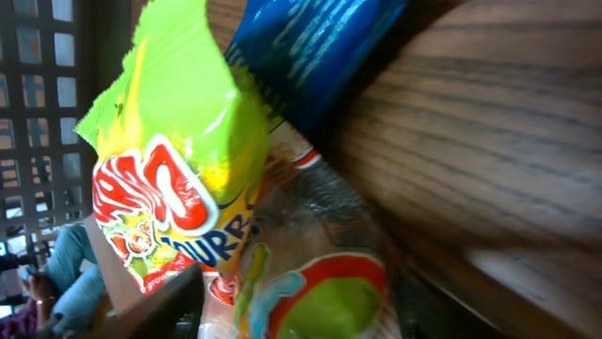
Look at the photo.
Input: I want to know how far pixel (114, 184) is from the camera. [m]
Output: 0.096 metres
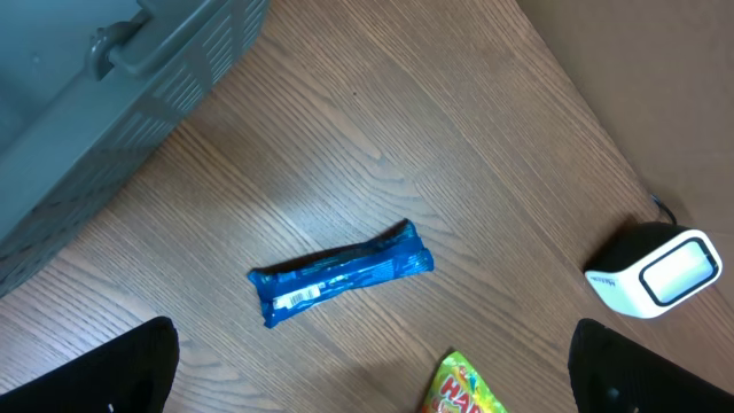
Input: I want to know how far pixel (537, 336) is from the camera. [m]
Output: 0.508 metres
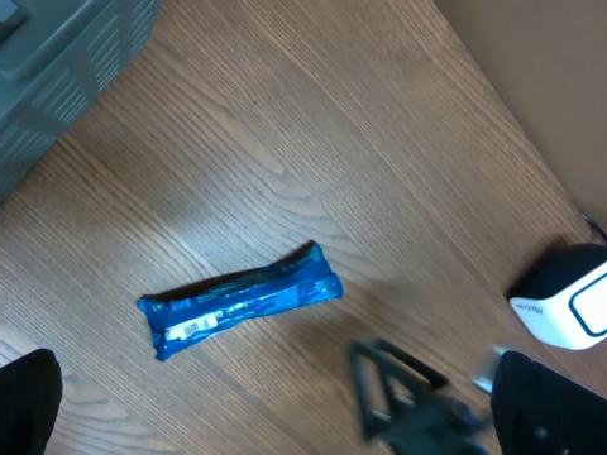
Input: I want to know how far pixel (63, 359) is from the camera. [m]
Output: 0.365 metres
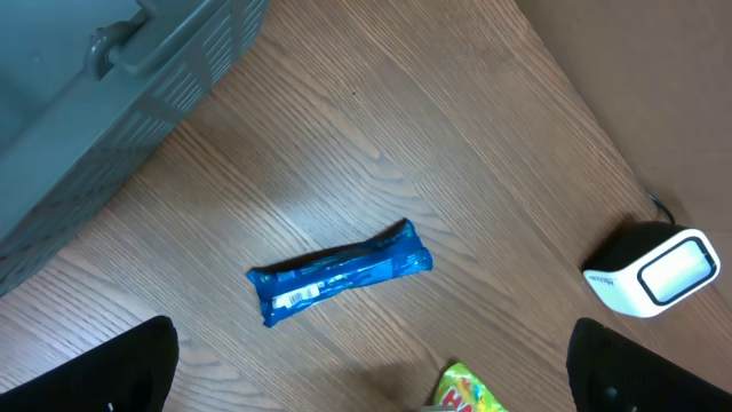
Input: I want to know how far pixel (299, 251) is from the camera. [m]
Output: 0.407 metres
